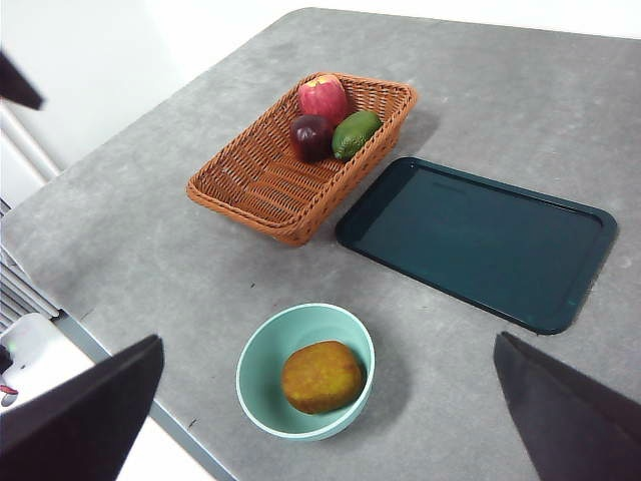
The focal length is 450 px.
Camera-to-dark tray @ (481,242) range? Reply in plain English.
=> The camera is separated from the dark tray @ (481,242) by 19.1 inches.
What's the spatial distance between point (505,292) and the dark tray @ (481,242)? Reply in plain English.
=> Point (505,292) and the dark tray @ (481,242) are 2.6 inches apart.
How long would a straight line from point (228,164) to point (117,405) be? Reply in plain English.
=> A straight line from point (228,164) to point (117,405) would be 20.7 inches long.
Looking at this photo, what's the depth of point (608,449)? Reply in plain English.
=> The photo places point (608,449) at a depth of 3.1 inches.
